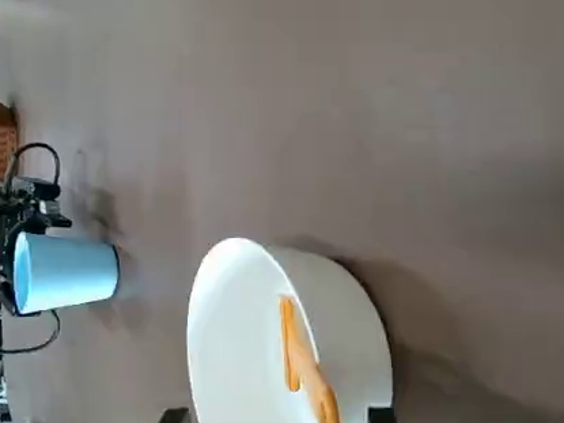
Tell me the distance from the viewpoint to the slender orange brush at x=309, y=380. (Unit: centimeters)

17.3 centimeters

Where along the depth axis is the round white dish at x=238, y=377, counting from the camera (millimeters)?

266 millimeters

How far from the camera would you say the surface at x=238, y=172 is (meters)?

0.319 meters

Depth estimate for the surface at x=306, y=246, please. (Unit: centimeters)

26.2 centimeters

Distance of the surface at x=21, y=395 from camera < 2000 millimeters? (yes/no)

Yes

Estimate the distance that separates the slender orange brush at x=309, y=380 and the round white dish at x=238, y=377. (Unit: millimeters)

102 millimeters

